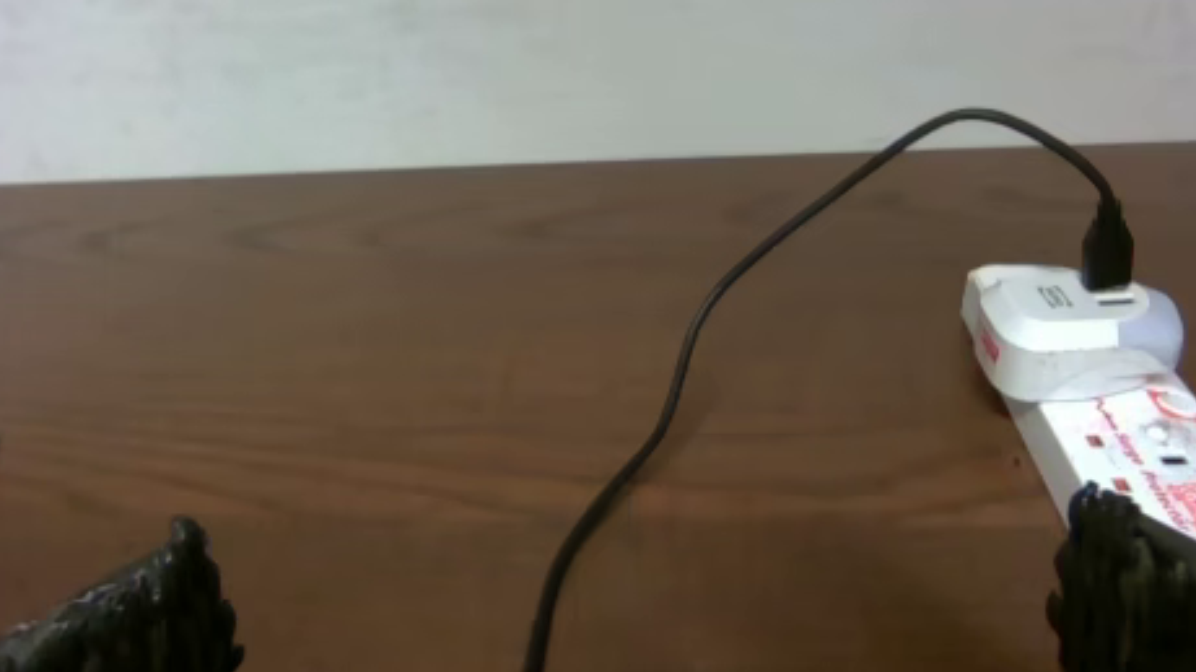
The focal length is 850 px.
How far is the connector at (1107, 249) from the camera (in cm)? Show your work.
Physical size ≈ 3.5 cm
Opposite edges: (1107, 201), (1107, 289)
Size in pixels = 289 − 201 = 88 px
Depth = focal length × physical size / size in pixels = 850 × 3.5 / 88 = 33.8 cm
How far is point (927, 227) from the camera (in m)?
0.505
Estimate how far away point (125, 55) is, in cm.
62.1
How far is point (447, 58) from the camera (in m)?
0.601
